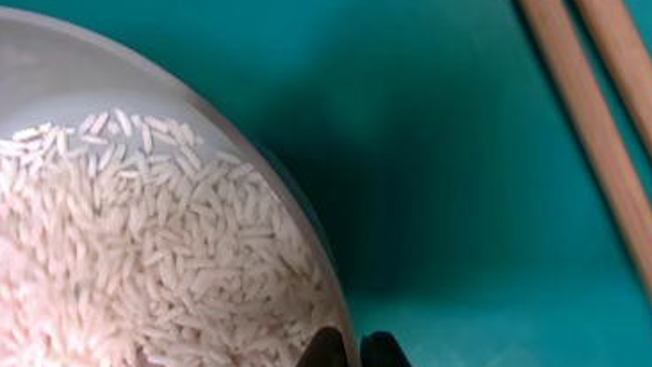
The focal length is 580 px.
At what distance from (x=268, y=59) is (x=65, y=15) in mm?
47

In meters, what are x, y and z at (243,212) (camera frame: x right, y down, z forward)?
(-0.016, 0.006, 0.113)

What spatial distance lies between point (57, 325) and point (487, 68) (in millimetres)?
100

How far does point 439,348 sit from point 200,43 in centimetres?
8.2

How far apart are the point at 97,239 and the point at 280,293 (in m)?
0.038

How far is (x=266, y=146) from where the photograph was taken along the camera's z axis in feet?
0.392

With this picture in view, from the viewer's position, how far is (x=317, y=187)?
12.2cm

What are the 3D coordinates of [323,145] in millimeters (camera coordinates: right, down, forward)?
(0, -8, 121)

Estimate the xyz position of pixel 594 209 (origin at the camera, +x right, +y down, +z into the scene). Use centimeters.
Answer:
(5.3, 0.5, 11.2)

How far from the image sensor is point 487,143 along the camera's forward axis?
11.5 centimetres

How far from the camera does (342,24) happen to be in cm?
11.6

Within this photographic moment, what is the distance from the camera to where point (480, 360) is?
0.122 m

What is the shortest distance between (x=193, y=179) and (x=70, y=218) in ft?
0.088

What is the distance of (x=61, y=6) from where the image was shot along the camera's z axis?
0.127 metres

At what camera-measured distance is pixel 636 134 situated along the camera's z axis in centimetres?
10.9

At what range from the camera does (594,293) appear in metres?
0.115

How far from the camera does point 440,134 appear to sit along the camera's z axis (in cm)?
11.6

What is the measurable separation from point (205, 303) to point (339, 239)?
3.0cm
